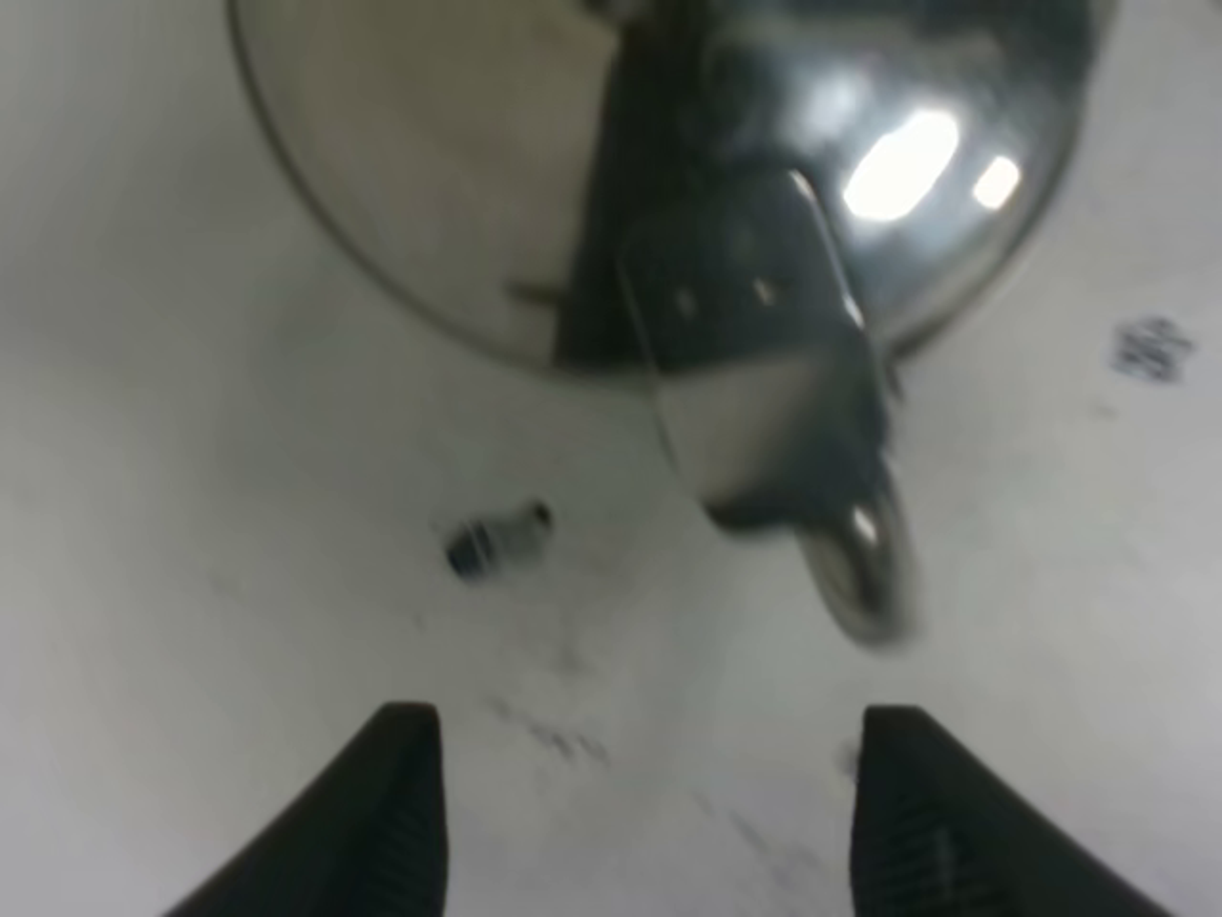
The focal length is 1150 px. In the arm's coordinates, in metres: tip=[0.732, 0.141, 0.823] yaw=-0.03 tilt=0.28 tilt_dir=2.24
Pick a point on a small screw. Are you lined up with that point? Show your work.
Small screw: pixel (501, 541)
Spot straight below the gripper: (718, 568)
Offset right in the image ≈ -0.038 m
Offset up in the image ≈ 0.002 m
Image right, in the arm's axes = (cos(yaw), sin(yaw)) = (cos(-0.03), sin(-0.03)) = (1.000, -0.030)
Image up, in the arm's axes = (-sin(yaw), cos(yaw)) = (0.030, 1.000)
Move = offset right × image right + offset up × image up = -0.038 × (1.000, -0.030) + 0.002 × (0.030, 1.000) = (-0.038, 0.003) m
Target = tip + move = (0.732, 0.141) + (-0.038, 0.003) = (0.694, 0.144) m
Length of the move = √((-0.038)² + 0.003²) = 0.038 m
Lined up (within 0.02 m)? 0.038 ≥ 0.02, so no
